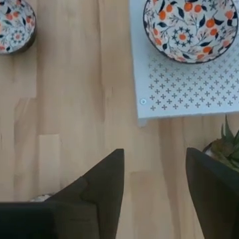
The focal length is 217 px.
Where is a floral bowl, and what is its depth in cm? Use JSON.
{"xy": [189, 25], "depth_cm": 32.0}
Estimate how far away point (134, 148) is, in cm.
44.0
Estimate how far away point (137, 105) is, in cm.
31.2
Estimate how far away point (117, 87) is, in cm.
45.6
